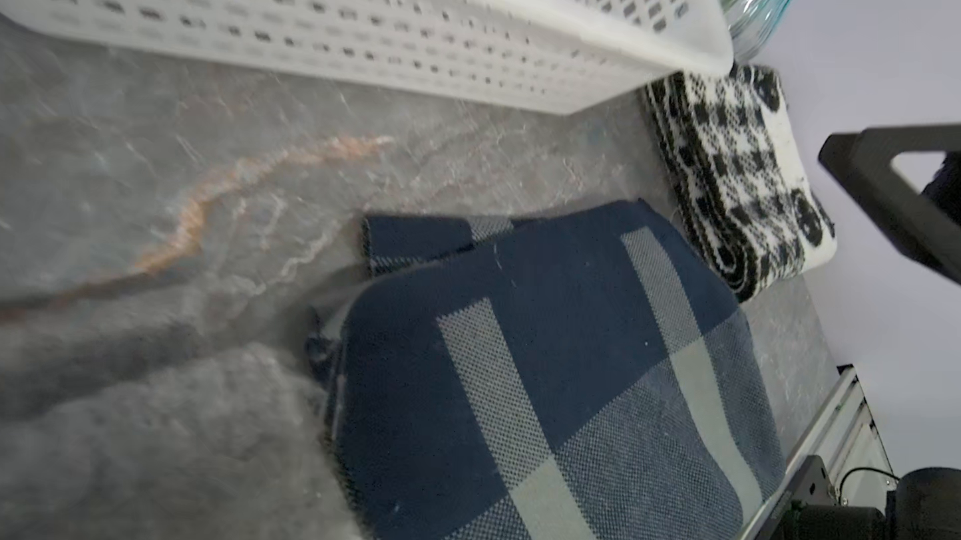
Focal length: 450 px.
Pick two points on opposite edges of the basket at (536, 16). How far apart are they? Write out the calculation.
Real size ≈ 31.5 cm
Edge pixels: (11, 18), (723, 18)
Size in the image = 723 - 11 = 712 px
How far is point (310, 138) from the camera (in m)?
0.203
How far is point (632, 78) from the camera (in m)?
0.261
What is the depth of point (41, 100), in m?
0.148
